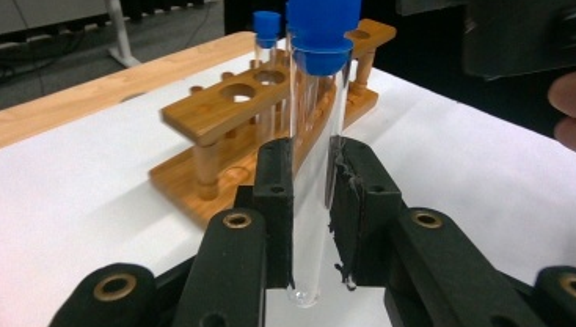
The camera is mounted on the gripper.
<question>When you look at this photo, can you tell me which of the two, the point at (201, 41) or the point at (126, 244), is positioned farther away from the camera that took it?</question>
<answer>The point at (201, 41).</answer>
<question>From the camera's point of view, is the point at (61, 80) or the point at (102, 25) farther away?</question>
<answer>The point at (102, 25).</answer>
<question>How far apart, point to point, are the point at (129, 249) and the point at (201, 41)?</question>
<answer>190.9 cm.</answer>
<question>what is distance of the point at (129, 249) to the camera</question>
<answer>22.1 cm.</answer>
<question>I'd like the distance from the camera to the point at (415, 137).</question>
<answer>34.0 cm.</answer>
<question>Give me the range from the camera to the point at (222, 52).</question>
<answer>49.0 cm.</answer>
